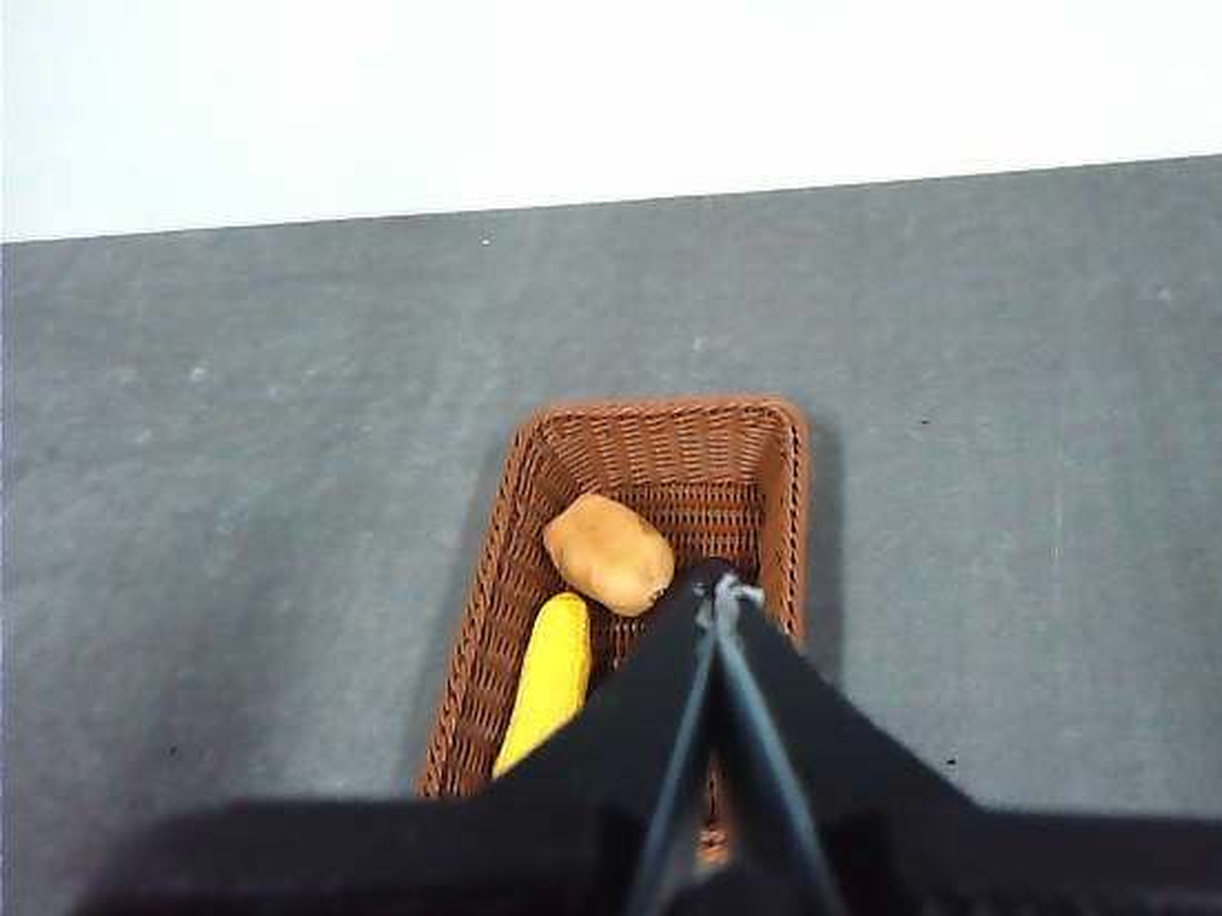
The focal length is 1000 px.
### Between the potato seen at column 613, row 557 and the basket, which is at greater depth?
the basket

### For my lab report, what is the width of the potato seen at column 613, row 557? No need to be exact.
about 0.08 m

